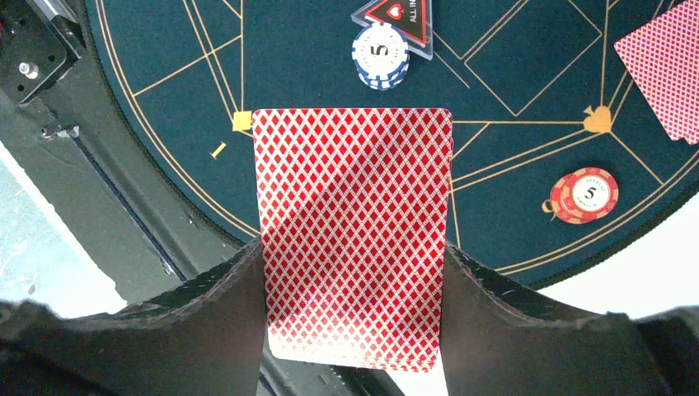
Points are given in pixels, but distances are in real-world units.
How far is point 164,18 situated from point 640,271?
44.7 cm

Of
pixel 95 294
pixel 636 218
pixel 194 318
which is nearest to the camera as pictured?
pixel 194 318

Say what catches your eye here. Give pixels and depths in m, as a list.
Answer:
- deck [354, 181]: 0.114 m
- blue chip [381, 56]: 0.255 m

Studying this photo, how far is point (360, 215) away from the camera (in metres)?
0.116

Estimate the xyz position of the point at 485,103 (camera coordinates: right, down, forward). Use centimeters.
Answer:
(10.6, -7.6, 28.2)

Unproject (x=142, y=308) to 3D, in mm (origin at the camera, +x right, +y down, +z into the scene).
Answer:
(-45, 24, 76)

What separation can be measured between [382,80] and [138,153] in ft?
0.732

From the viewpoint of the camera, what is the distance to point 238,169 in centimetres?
30.4

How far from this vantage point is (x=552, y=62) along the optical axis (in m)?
0.276

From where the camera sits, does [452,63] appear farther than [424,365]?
Yes

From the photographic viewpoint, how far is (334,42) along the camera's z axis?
29.0 cm

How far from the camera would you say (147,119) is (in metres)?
0.308

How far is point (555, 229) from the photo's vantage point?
28.3 cm

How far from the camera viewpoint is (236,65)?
0.979 feet

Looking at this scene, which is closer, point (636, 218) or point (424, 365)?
point (424, 365)

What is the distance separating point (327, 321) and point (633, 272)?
284 mm

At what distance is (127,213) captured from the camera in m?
0.316

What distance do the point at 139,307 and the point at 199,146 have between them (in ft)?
0.836
